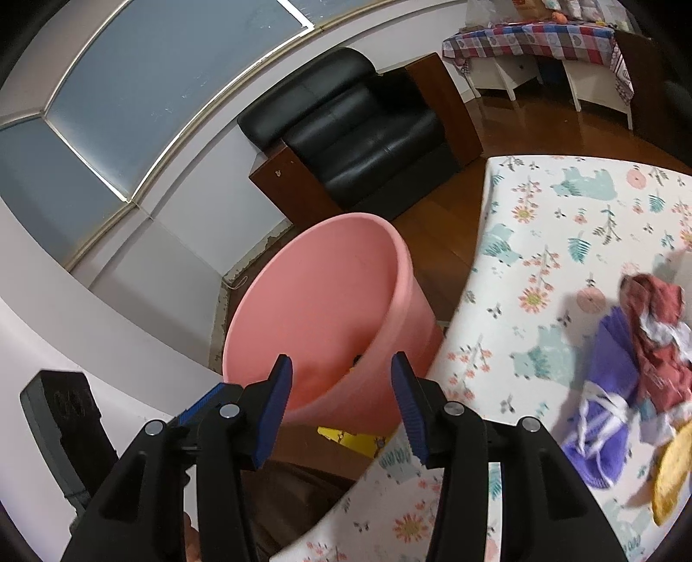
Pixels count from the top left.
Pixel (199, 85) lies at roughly 100.4 cm from the camera.
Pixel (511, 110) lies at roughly 108.4 cm from the camera.
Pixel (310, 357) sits 37.0 cm from the camera.
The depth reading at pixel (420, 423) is 7.4 cm.
